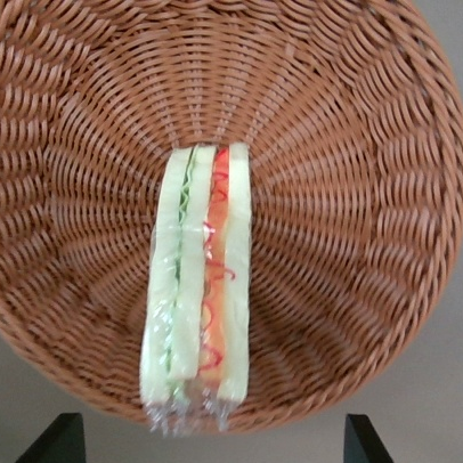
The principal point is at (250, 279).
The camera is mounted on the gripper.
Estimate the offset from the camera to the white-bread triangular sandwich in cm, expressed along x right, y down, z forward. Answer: [-2.5, 0.6, 21.7]
